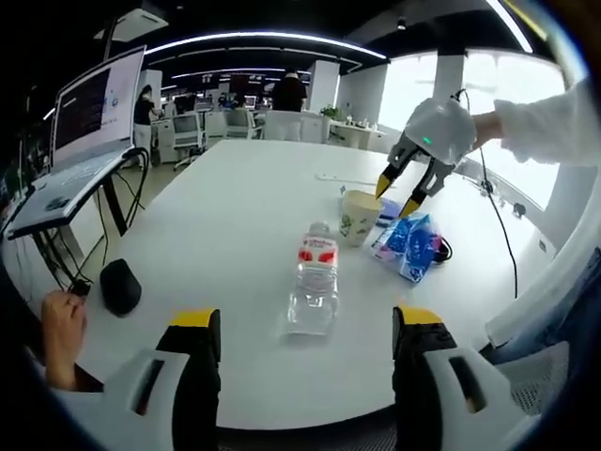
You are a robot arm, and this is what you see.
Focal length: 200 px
Q1. Give me a length estimate for the paper cup. Report lengths in cm. Use a full sentence.
A1. From one end to the other, the paper cup is roughly 9.6cm.

Q2. What's the distance to the paper cup from the camera position (cm)? Use a full sentence.
A2. From the viewpoint of this photo, the paper cup is 29.7cm away.

Q3. The paper cup — how wide is it in reality (cm)? Use a full sentence.
A3. The paper cup measures 5.6cm across.

